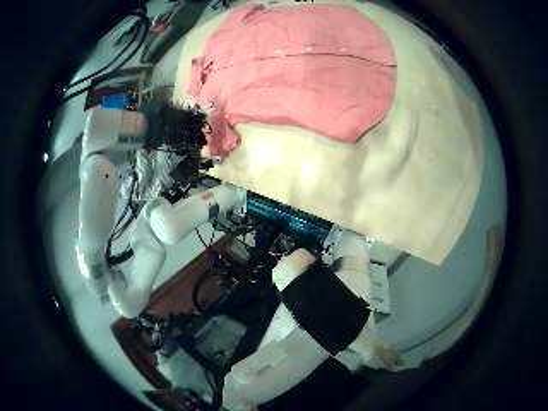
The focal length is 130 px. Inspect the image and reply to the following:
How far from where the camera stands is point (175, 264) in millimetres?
1193

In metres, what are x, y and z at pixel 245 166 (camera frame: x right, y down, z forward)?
(-0.074, -0.110, 0.389)

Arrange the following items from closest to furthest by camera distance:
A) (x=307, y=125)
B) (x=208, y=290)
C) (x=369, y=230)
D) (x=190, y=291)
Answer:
(x=307, y=125)
(x=369, y=230)
(x=190, y=291)
(x=208, y=290)

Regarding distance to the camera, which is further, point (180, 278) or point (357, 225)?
point (180, 278)

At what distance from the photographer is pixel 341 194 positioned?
281 mm

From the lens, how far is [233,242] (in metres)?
1.862

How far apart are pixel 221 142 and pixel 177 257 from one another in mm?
1555

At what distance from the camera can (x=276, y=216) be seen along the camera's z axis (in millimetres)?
464

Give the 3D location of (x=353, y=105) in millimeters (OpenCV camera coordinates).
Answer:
(165, -190, 184)

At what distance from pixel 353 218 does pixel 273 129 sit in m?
0.303

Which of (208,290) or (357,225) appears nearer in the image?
(357,225)

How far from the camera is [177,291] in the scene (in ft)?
3.359

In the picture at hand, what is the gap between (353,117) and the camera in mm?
190

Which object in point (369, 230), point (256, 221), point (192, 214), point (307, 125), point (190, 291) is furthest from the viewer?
point (190, 291)

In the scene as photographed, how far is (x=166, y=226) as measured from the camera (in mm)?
266

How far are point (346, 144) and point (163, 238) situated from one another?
0.498 metres

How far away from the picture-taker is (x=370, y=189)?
0.791 ft

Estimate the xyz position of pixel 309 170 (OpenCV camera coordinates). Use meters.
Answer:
(0.096, -0.077, 0.300)

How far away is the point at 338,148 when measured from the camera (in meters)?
0.247

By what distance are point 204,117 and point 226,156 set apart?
0.147 meters

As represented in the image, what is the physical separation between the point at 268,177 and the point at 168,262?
162.2 centimetres

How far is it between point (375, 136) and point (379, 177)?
88mm

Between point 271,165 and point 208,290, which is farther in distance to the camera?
point 208,290
